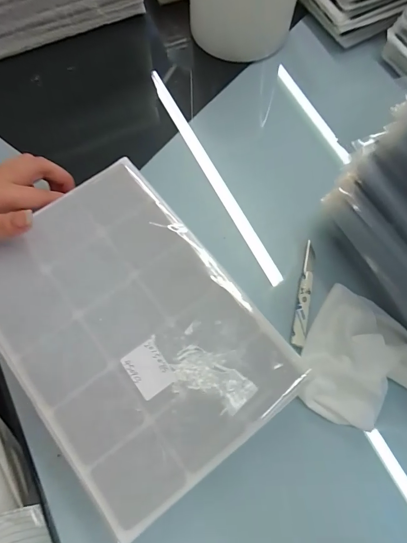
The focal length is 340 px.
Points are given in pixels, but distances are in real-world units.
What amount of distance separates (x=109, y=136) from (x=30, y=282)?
0.38 meters

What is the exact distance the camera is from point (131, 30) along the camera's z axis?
0.48m

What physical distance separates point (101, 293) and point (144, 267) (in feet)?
0.14

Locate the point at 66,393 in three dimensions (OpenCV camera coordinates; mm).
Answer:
(-109, 98, 264)

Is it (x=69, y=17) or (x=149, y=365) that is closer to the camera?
(x=149, y=365)

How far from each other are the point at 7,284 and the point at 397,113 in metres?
0.34

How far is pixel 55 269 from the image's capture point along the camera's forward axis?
0.30 meters

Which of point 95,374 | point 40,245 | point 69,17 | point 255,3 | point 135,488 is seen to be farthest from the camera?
point 255,3

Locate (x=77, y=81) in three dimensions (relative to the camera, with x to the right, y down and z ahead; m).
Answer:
(-0.176, -0.261, 0.492)

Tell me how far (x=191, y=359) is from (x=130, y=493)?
0.11m

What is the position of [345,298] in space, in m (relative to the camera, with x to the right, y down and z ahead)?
(0.136, 0.027, 0.331)

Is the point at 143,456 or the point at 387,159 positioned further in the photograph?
the point at 387,159

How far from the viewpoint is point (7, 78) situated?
1.480ft

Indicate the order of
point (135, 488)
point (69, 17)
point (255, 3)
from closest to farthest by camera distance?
point (135, 488) < point (69, 17) < point (255, 3)

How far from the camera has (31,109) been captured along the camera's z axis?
1.623ft

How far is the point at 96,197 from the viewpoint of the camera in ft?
1.08

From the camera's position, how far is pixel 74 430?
10.04 inches

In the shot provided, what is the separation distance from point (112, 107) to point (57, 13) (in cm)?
13.9

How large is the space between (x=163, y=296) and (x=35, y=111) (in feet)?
1.25

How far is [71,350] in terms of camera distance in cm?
27.8

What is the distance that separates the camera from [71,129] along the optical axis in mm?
548

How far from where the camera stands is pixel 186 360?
0.904 feet

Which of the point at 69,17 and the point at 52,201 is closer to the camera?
the point at 52,201
